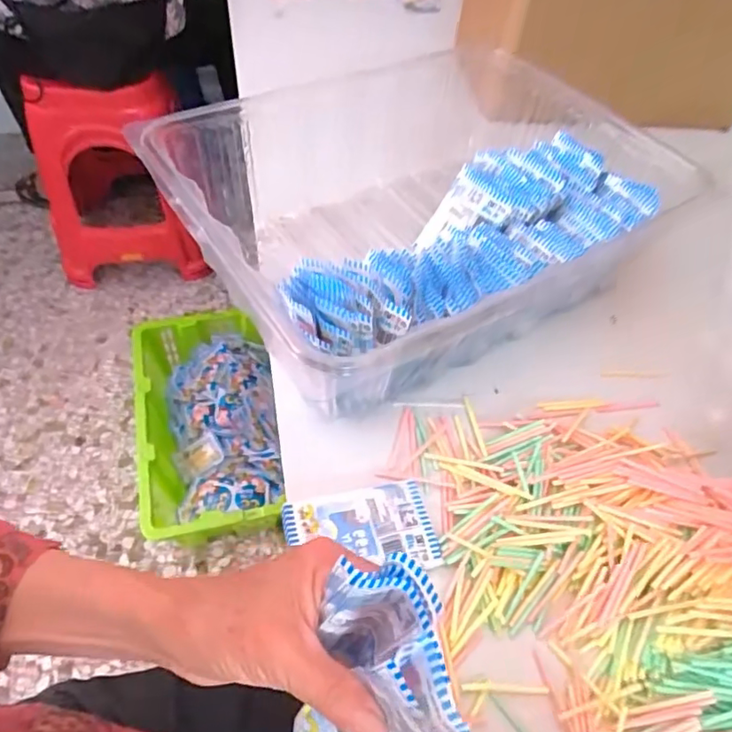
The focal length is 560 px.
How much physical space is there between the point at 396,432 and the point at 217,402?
712 millimetres

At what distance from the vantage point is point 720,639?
0.356 metres

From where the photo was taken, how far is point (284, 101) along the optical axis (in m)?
0.560

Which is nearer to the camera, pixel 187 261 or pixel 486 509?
pixel 486 509

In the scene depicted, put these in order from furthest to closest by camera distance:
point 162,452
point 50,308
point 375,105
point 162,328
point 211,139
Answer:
point 50,308 > point 162,328 > point 162,452 > point 375,105 > point 211,139

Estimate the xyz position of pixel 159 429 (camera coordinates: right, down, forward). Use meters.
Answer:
(-0.380, 0.116, 1.024)

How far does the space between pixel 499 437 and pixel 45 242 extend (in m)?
1.411

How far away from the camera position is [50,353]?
4.084ft

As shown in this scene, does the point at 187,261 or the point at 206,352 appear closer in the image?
the point at 206,352

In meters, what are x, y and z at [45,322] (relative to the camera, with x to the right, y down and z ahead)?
(-0.736, -0.101, 1.282)

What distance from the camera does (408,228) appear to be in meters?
0.629

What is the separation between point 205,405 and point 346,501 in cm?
74.3

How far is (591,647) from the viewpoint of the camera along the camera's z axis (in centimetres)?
37.8

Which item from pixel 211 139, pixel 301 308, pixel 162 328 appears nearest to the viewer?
pixel 301 308

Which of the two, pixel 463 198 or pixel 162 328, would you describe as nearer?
pixel 463 198

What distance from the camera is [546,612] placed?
0.389 metres

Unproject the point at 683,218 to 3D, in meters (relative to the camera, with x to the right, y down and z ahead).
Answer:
(0.287, -0.133, 0.503)

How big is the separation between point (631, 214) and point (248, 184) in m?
0.385

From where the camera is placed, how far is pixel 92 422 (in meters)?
1.181

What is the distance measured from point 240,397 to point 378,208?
60.8 centimetres

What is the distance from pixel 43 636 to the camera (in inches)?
11.12

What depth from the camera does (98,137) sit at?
1118 millimetres

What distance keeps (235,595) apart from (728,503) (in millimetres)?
362
